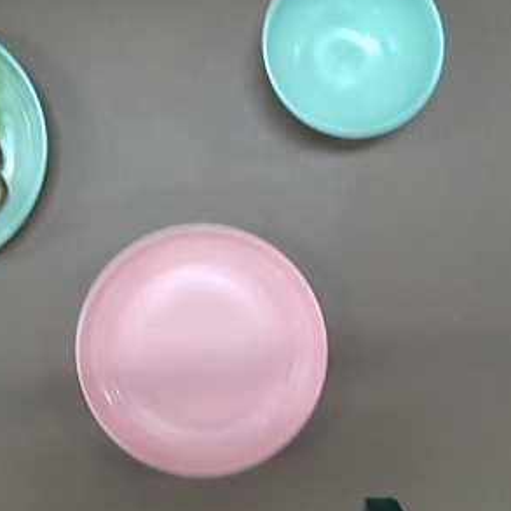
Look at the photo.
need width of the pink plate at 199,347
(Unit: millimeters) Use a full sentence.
The pink plate at 199,347 measures 199 millimeters across.

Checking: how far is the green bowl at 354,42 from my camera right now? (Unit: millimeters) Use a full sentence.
The distance between the lens and the green bowl at 354,42 is 539 millimeters.

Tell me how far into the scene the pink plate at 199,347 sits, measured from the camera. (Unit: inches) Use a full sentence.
Seen from the camera, the pink plate at 199,347 lies at a depth of 21.9 inches.

